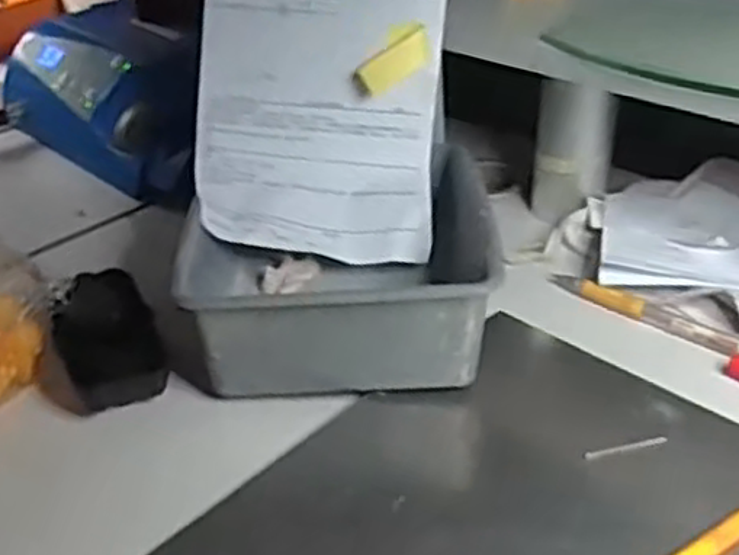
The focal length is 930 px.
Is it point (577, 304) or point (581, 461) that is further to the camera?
point (577, 304)

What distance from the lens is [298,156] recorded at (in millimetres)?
580

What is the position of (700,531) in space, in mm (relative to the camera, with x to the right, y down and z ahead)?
(134, 104, 395)

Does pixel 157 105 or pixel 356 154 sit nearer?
pixel 356 154

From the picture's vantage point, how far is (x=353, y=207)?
577 millimetres

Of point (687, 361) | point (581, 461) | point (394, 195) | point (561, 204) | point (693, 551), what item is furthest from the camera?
point (561, 204)

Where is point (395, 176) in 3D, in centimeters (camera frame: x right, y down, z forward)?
(1.6, -6.3, 58.1)

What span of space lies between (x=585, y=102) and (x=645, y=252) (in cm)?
10.8

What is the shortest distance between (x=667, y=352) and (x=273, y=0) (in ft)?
1.01

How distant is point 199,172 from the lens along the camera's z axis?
1.817ft

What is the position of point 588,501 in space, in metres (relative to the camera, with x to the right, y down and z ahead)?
(0.094, 0.097, 0.413)

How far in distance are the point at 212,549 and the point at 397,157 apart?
11.18 inches

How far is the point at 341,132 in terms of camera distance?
1.907 feet

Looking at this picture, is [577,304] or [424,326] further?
[577,304]

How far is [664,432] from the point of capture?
1.524 feet

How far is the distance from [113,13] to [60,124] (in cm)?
16.3

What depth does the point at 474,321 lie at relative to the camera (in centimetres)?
45.6

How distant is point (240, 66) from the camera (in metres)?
0.57

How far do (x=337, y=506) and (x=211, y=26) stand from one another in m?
0.31

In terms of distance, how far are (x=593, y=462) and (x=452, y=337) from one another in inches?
3.37

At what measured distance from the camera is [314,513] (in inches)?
15.97

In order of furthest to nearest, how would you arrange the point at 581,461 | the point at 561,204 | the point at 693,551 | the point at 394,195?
the point at 561,204 → the point at 394,195 → the point at 581,461 → the point at 693,551

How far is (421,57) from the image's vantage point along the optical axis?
1.861ft
